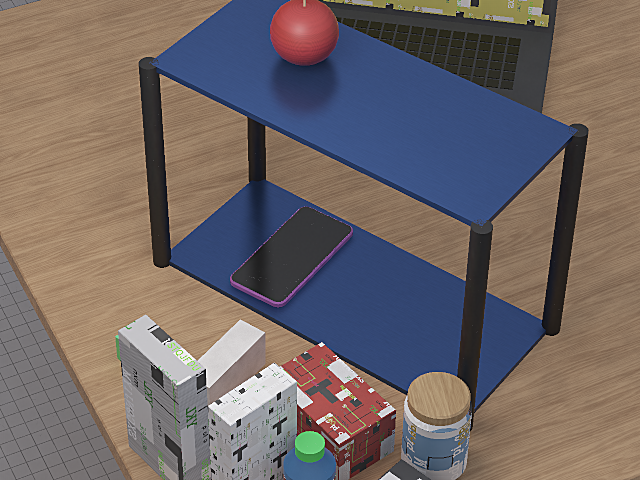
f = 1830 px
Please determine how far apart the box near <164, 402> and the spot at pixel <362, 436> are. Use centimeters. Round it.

Close to 22 cm.

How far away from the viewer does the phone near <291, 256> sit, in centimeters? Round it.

Close to 216 cm.

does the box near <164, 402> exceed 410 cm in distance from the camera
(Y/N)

N.

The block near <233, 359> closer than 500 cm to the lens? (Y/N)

Y.

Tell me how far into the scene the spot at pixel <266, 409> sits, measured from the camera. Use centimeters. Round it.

Maybe 180 cm.

